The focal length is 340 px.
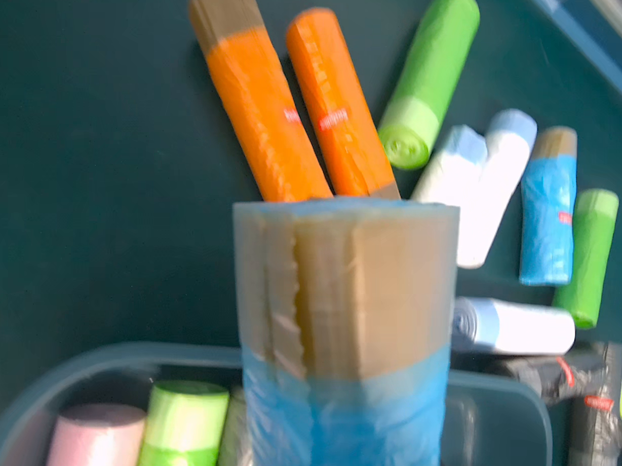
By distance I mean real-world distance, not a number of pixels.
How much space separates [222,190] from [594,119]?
1.611 feet

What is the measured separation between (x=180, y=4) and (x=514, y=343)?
14.24 inches

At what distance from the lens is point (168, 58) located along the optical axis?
0.24 m

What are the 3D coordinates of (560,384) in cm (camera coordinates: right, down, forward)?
(23.5, 13.3, 28.7)

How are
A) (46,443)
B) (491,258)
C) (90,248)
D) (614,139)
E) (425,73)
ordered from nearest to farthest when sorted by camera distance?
(46,443) < (90,248) < (425,73) < (491,258) < (614,139)

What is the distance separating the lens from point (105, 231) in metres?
0.22

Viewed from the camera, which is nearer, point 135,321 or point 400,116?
point 135,321

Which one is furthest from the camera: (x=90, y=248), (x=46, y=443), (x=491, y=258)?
(x=491, y=258)

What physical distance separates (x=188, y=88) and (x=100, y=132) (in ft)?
0.20

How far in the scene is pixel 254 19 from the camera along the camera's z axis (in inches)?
8.70

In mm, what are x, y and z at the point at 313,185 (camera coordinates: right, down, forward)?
(3, -27, 224)

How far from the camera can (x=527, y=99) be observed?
383 millimetres

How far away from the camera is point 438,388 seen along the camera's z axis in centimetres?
6.4

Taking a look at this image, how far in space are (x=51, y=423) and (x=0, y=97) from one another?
165mm

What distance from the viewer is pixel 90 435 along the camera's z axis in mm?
167

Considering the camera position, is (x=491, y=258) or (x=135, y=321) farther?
(x=491, y=258)

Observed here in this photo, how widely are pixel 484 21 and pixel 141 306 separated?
41.5cm

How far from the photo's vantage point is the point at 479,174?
0.933 feet

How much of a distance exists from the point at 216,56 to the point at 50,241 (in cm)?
13.8

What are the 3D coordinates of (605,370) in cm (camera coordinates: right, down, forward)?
(30.7, 13.4, 31.6)

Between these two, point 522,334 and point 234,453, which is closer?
point 234,453

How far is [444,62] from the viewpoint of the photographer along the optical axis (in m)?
0.28

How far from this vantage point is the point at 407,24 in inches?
12.78
